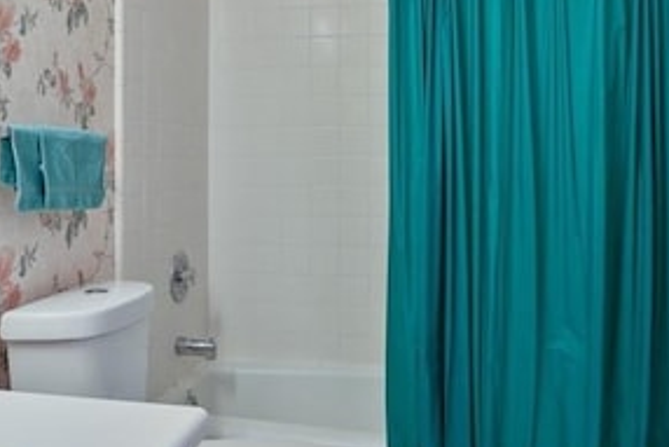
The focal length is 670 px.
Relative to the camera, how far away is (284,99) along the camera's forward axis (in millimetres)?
2524

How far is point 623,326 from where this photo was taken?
1782 millimetres

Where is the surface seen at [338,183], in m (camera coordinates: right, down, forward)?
(0.01, -0.15, 2.52)

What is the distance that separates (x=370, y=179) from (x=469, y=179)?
2.47ft

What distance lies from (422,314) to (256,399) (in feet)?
3.18

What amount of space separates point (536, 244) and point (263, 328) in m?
1.18

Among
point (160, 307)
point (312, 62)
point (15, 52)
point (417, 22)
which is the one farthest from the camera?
point (312, 62)

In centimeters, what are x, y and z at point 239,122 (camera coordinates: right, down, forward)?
(-37, -39, 255)

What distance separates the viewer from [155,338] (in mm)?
2082

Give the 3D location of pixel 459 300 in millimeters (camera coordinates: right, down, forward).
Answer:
(322, 199, 1791)

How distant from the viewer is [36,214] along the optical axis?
4.85 ft

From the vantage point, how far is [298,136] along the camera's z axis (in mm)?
2526

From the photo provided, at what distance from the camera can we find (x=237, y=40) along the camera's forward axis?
8.30ft

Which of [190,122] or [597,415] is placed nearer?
[597,415]

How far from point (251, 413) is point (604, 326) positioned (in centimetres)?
131

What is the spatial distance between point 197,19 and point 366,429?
1584mm

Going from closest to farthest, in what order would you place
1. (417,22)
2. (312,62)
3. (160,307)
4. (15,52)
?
(15,52), (417,22), (160,307), (312,62)

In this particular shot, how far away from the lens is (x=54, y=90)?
60.7 inches

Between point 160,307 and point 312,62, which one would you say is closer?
point 160,307

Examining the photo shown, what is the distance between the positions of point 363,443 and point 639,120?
1144 mm

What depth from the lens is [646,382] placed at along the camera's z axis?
5.82 feet

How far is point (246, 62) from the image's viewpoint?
2.53 metres

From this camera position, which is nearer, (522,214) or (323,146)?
(522,214)
